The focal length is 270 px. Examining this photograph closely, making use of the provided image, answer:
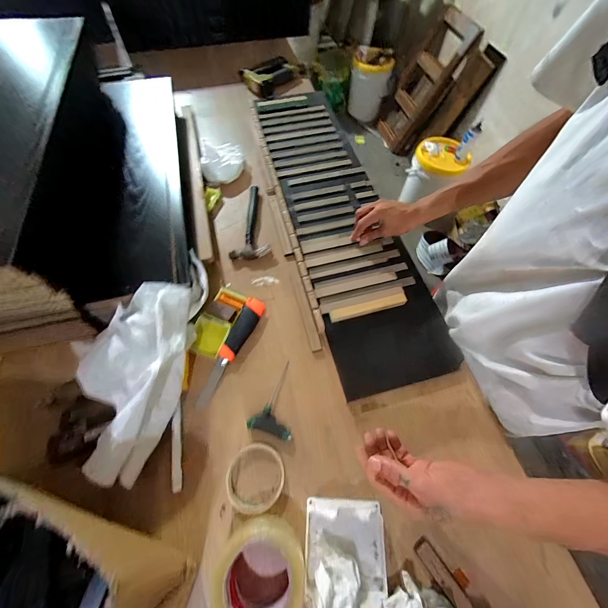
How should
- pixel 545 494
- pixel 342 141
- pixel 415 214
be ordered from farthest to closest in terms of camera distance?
1. pixel 342 141
2. pixel 415 214
3. pixel 545 494

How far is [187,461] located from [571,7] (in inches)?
92.93

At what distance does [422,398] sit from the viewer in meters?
0.470

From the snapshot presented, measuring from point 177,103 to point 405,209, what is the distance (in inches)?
32.88

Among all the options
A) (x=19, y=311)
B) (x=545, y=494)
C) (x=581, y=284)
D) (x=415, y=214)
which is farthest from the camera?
(x=415, y=214)

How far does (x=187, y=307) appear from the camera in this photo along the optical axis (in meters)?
0.470

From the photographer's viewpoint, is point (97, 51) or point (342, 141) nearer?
point (342, 141)

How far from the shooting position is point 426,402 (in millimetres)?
467

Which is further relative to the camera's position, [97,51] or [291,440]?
[97,51]

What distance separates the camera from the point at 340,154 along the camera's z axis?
748 millimetres

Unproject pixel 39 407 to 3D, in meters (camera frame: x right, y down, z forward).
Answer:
(-0.439, 0.172, 0.442)

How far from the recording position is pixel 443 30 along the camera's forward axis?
6.129 ft

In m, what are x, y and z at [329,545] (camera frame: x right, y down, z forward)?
(0.035, 0.339, 0.374)

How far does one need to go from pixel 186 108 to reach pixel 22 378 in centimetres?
84.2

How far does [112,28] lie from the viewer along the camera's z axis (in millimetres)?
952

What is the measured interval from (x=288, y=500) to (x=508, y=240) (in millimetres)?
456

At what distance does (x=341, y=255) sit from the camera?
0.582 meters

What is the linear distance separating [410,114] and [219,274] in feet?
7.654

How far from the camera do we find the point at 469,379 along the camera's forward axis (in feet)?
1.564

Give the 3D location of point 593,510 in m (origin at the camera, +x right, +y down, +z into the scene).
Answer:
(0.282, 0.201, 0.260)

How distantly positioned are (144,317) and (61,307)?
4.89 inches

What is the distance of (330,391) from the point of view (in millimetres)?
473

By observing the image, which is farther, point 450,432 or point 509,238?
point 450,432
